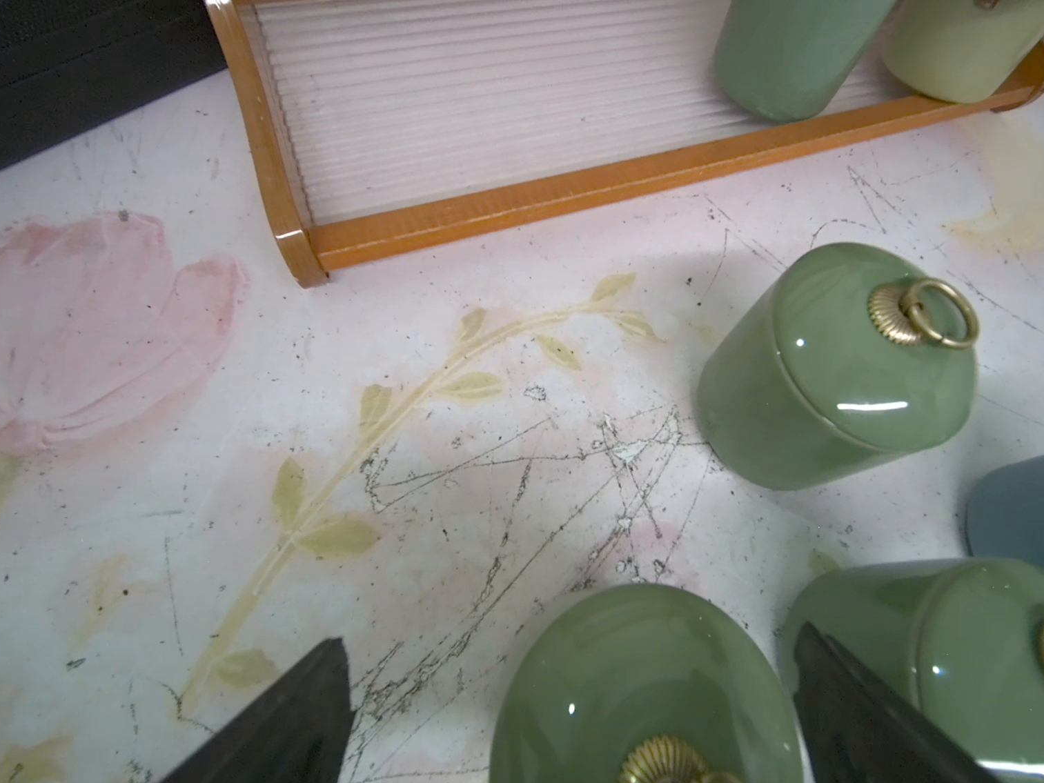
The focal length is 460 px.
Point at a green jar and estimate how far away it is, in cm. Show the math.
Location: (836, 386)
Edges: (800, 258), (869, 466)
Apparent span = √((869 − 800)² + (466 − 258)²) = 219 px
Physical span ≈ 7.2 cm
Distance from the camera = focal length × physical span ÷ apparent span = 460 × 7.2 ÷ 219 = 15.1 cm
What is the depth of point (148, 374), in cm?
19.3
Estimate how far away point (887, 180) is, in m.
0.303
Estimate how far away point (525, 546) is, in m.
0.193
